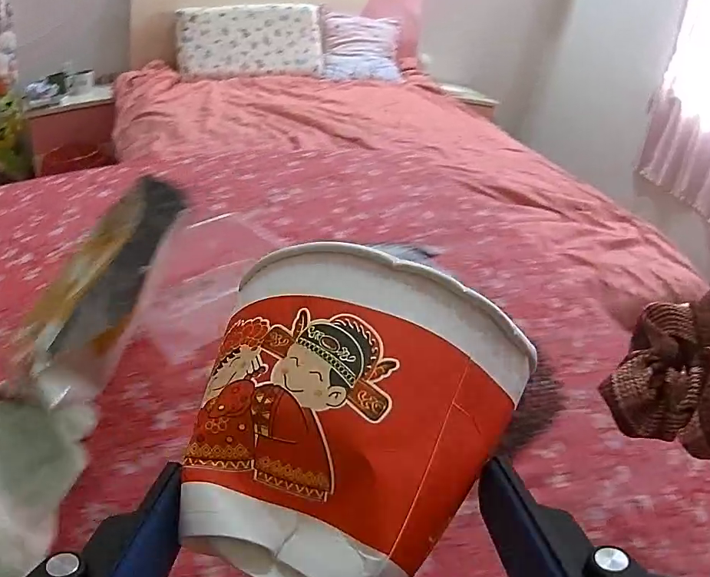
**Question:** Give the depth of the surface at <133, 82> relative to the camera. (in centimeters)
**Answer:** 166

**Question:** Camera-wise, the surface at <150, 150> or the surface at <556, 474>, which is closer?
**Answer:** surface at <556, 474>

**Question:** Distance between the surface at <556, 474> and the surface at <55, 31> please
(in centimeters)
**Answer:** 246

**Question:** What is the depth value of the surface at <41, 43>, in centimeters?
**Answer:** 165

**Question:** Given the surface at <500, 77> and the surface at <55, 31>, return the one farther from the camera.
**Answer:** surface at <500, 77>

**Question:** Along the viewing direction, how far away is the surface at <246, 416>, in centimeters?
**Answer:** 9

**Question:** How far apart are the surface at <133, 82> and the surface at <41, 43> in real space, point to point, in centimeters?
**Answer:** 64

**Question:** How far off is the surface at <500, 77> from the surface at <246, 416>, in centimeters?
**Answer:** 326

